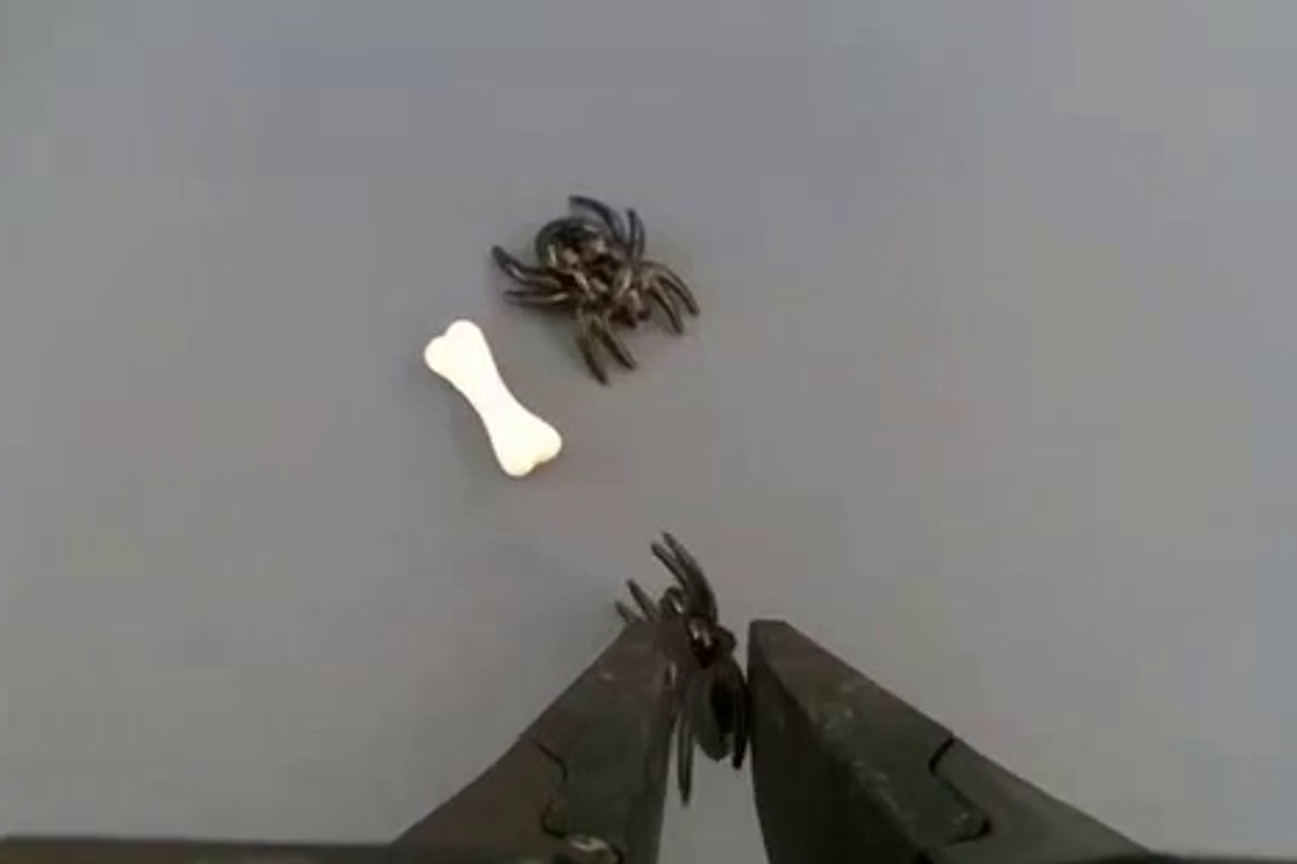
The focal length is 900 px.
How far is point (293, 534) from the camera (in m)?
0.124
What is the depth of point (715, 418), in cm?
14.0
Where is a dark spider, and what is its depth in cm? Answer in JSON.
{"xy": [712, 704], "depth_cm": 9.8}
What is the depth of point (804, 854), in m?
0.079
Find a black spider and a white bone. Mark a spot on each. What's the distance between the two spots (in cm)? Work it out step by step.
Black spider: at (595, 276), depth: about 14.3 cm
White bone: at (459, 356), depth: about 13.4 cm
Gap in the image plane: about 2.5 cm
Depth gap = 14.3 - 13.4 = 0.9 cm
Distance = sqrt(gap in the image plane^2 + depth gap^2) = sqrt(2.5^2 + 0.9^2) = 2.7 cm
